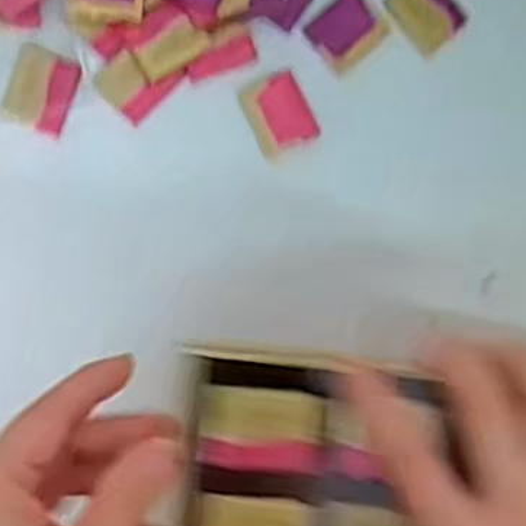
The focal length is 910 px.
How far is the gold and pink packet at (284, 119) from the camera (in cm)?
48.8
